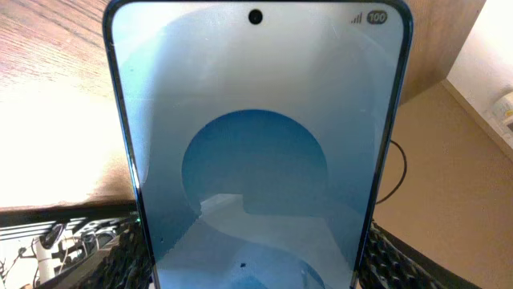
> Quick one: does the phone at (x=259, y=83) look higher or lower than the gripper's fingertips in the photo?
The phone at (x=259, y=83) is higher in the photo.
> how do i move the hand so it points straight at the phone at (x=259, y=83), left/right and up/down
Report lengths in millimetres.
Needs 2 mm right and 57 mm up to point at the phone.
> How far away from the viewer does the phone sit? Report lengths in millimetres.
Estimated at 67 mm.
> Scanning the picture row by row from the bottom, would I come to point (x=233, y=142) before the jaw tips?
No.
